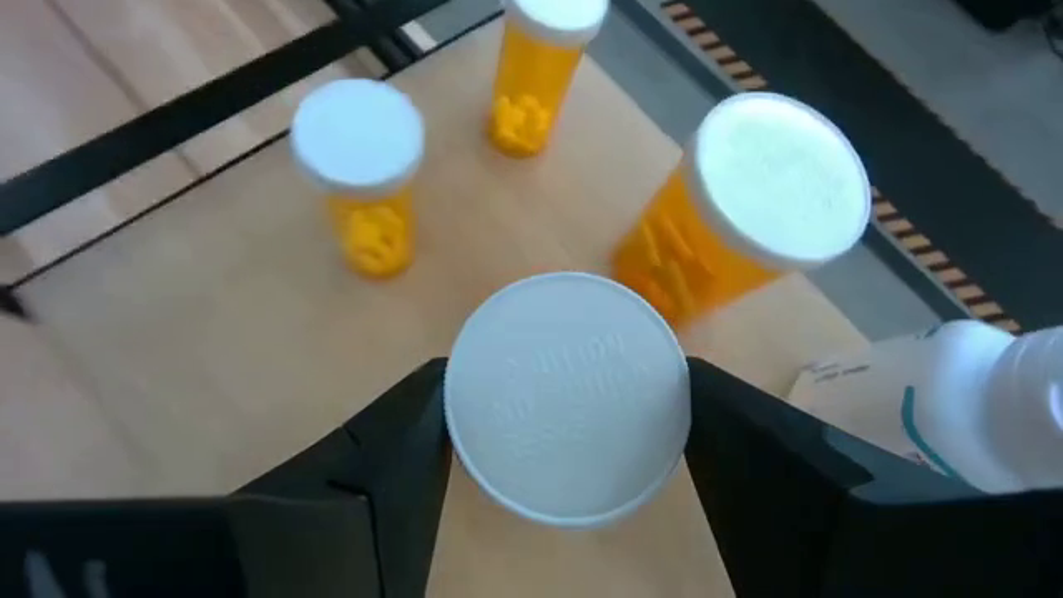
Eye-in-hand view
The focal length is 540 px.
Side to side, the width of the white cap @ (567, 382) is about 0.04 m.
